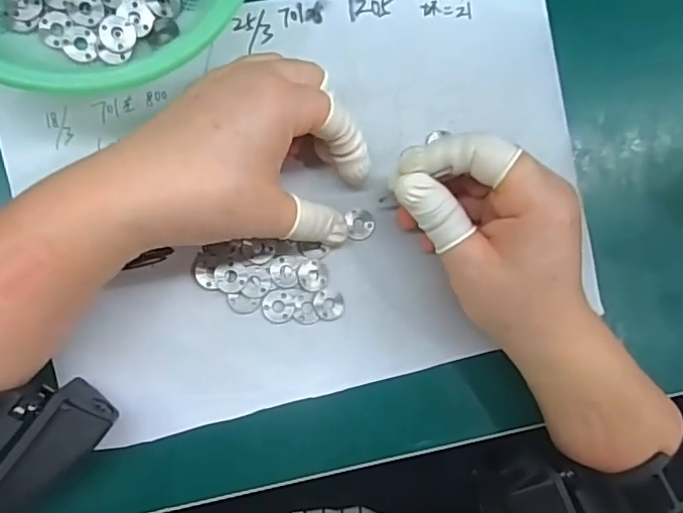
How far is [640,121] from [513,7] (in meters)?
0.100

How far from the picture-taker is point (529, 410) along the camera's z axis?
304 mm

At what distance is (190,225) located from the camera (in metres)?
0.226

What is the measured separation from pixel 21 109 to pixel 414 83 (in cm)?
20.2

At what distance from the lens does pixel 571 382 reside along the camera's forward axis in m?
0.269

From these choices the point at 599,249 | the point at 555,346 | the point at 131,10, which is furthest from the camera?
the point at 599,249

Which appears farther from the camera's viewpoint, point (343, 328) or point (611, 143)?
point (611, 143)

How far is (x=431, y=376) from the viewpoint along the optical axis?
31.4 cm

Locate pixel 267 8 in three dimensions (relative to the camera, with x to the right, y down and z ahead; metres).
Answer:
(-0.039, -0.128, 0.308)

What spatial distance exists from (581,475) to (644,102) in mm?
219

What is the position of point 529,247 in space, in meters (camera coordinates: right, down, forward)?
(0.081, -0.003, 0.248)

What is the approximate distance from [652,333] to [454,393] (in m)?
0.127

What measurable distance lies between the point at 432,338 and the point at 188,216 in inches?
5.73

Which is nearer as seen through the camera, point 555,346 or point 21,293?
point 21,293

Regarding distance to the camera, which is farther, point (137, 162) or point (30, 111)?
point (30, 111)

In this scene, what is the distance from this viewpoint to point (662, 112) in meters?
0.348

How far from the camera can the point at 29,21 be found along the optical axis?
0.926ft

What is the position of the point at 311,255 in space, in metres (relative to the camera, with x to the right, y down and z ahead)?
(-0.016, 0.000, 0.301)

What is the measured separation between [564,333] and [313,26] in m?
0.202

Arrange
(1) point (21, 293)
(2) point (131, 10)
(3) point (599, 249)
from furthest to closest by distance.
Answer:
1. (3) point (599, 249)
2. (2) point (131, 10)
3. (1) point (21, 293)

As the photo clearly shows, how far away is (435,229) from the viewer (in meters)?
0.268

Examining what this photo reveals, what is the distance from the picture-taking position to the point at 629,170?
13.45 inches

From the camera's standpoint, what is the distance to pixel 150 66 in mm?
252
